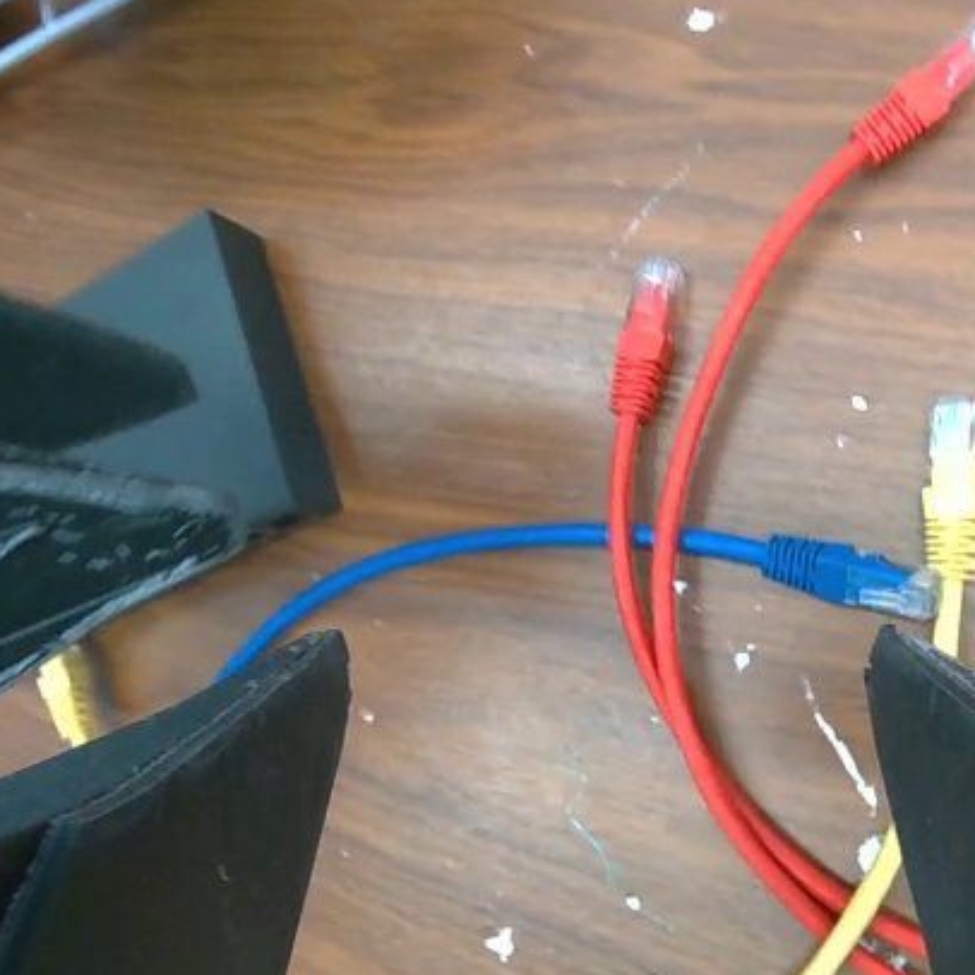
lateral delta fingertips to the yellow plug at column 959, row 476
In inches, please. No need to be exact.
Should be 3 inches to the right.
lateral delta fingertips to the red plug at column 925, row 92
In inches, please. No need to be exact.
Should be 3 inches to the right.
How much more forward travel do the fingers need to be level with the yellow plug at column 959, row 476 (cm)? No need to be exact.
Estimated 7 centimeters.
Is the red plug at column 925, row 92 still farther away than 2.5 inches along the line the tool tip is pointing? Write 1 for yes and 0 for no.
1
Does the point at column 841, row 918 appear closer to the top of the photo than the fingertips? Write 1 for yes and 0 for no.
0.
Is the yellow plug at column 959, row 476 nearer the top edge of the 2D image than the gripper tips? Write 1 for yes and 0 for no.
1.
